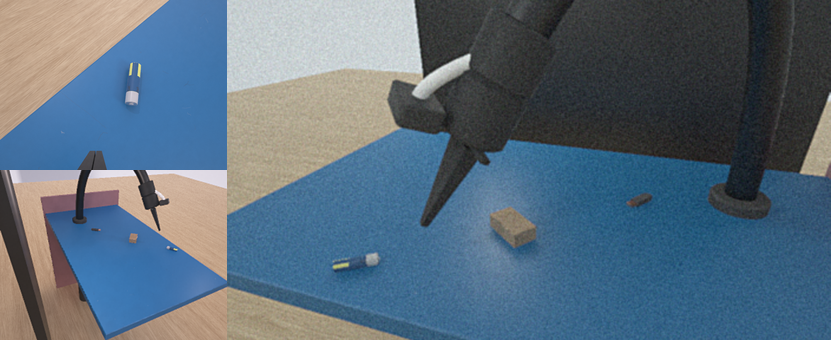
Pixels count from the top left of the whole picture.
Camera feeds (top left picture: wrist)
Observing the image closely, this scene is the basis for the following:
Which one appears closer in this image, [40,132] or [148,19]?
[40,132]

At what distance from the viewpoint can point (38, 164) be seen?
0.564 feet

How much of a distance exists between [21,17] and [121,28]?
0.575 metres

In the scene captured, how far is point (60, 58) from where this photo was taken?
0.967 meters

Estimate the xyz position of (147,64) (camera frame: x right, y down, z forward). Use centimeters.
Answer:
(4.4, -2.7, 23.6)

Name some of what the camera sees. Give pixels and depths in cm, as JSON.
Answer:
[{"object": "battery", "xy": [133, 84], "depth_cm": 20.5}]

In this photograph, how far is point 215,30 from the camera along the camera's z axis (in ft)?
0.923

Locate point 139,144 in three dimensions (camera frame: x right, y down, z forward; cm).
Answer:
(2.8, 6.4, 19.6)

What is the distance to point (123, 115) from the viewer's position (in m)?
0.204

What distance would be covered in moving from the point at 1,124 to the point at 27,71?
0.274 m

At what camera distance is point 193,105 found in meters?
0.225

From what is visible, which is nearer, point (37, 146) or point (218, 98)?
point (37, 146)

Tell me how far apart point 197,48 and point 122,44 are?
0.360 feet

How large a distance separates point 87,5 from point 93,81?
1.055 m

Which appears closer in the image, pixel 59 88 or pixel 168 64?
pixel 168 64

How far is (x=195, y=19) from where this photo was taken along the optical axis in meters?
0.282

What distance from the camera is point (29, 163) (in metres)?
0.171

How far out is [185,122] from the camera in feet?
0.706
